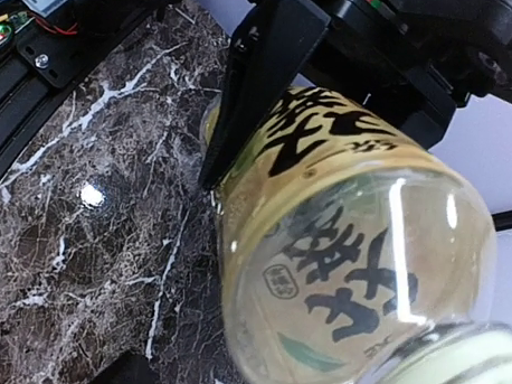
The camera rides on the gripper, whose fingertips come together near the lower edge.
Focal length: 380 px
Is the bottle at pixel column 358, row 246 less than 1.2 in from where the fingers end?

no

